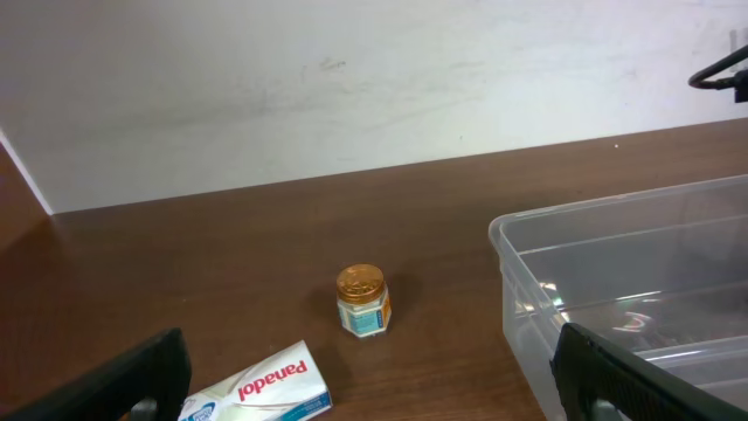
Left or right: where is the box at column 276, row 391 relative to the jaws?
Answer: left
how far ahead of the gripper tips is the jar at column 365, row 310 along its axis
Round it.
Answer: about 0.17 meters
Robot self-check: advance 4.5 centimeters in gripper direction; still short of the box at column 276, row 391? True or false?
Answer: true
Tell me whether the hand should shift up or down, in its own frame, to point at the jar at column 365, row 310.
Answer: down
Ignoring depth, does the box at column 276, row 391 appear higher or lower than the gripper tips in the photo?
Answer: lower
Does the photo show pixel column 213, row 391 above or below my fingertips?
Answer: below
